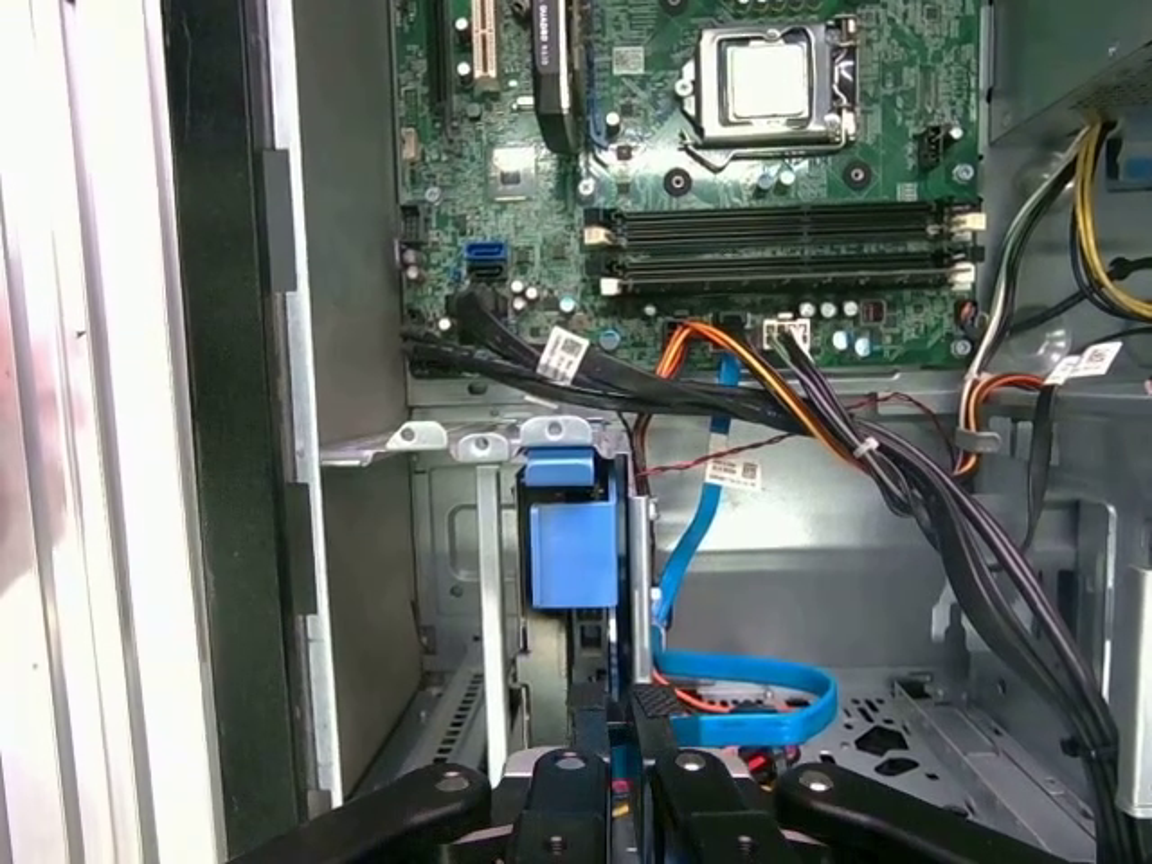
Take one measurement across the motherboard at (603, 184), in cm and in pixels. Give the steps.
Actual size: about 24.6 cm
Edges: (400, 184), (978, 184)
Apparent size = 978 - 400 = 578 px
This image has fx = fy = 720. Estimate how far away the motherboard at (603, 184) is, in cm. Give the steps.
Distance = focal length * actual size / apparent size = 720 * 24.6 / 578 = 30.6 cm
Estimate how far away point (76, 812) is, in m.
0.37
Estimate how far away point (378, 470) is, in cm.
28.8
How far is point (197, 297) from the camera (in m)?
0.16
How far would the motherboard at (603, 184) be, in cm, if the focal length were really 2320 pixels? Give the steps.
Distance = focal length * actual size / apparent size = 2320 * 24.6 / 578 = 98.7 cm
